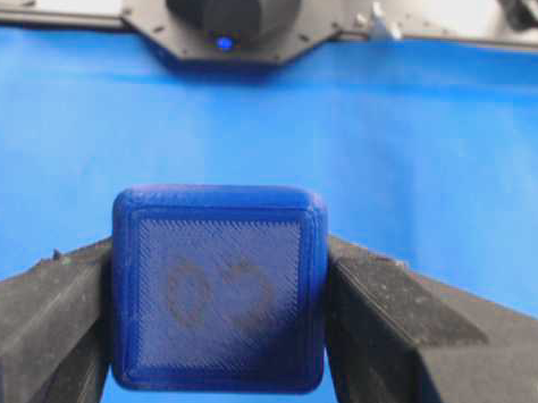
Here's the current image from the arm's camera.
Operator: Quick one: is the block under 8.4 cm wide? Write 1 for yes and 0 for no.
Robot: 1
